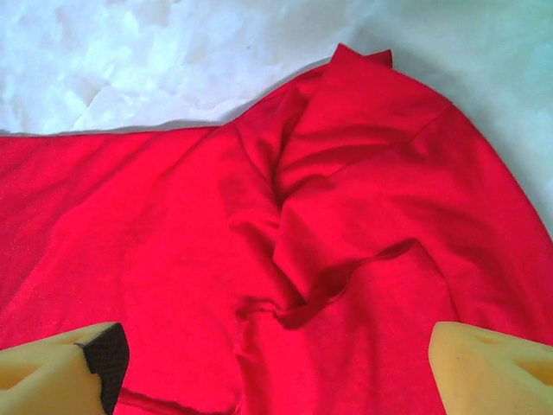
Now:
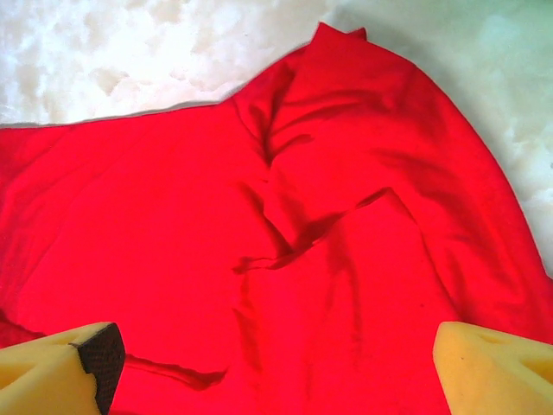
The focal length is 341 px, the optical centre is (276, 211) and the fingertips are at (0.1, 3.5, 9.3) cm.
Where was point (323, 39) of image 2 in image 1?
[343, 64]
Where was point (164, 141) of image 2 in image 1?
[155, 164]
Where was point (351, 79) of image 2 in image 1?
[375, 113]
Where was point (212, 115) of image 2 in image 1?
[211, 140]
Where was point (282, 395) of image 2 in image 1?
out of view
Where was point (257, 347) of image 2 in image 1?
[263, 394]
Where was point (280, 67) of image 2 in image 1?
[290, 92]
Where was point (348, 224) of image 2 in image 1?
[368, 274]
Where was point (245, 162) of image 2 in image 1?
[250, 200]
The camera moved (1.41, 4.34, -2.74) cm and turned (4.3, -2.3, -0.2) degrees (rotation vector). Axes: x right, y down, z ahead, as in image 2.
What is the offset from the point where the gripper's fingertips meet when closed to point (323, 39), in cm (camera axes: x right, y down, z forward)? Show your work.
Same point in image 1: (343, 64)
Lens distortion: small
Corrected for the turn = (343, 64) rotated by (-4.3, 2.3, 0.2) degrees = (356, 93)
Shift in y = 93 − 39 = 54 px
Pixels from centre = 93 − 211 = -118 px
Depth = (focal length × move down − pixels from centre × move ahead) ÷ shift = (341 × 4.34 − (-118) × (-2.74)) ÷ 54 = (1479.94 − 323.32) ÷ 54 = 1156.62 ÷ 54 = 21.4 cm
Right of the camera = (x − centre x) × depth ÷ focal length = (323 − 276) × 21.4 ÷ 341 = 2.9 cm
Down from the camera = (y − centre y) × depth ÷ focal length = (39 − 211) × 21.4 ÷ 341 = -10.8 cm
Offset = (right, down, depth) − fingertips = (2.9, -10.8, 21.4) − (0.1, 3.5, 9.3) = (2.8, -14.3, 12.1) cm
Would closing now pinch that exact spot? no
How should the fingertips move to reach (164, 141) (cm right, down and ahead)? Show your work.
Same point in image 1: (155, 164)
Lens distortion: small
Corrected for the turn = (155, 164) rotated by (-4.3, 2.3, 0.2) degrees = (171, 190)
Shift in y = 190 − 141 = 49 px
Pixels from centre = 190 − 211 = -21 px
Depth = (focal length × move down − pixels from centre × move ahead) ÷ shift = (341 × 4.34 − (-21) × (-2.74)) ÷ 49 = (1479.94 − 57.54) ÷ 49 = 1422.4 ÷ 49 = 29.0 cm
Right of the camera = (x − centre x) × depth ÷ focal length = (164 − 276) × 29.0 ÷ 341 = -9.5 cm
Down from the camera = (y − centre y) × depth ÷ focal length = (141 − 211) × 29.0 ÷ 341 = -6.0 cm
Offset = (right, down, depth) − fingertips = (-9.5, -6.0, 29.0) − (0.1, 3.5, 9.3) = (-9.6, -9.5, 19.7) cm
Would closing now pinch that exact spot? no
